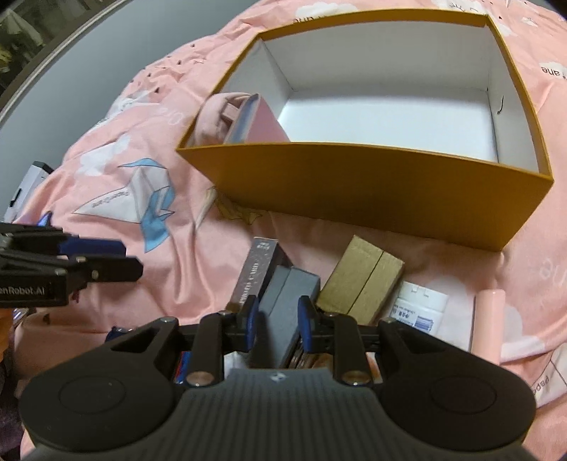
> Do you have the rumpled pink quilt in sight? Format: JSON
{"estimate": true}
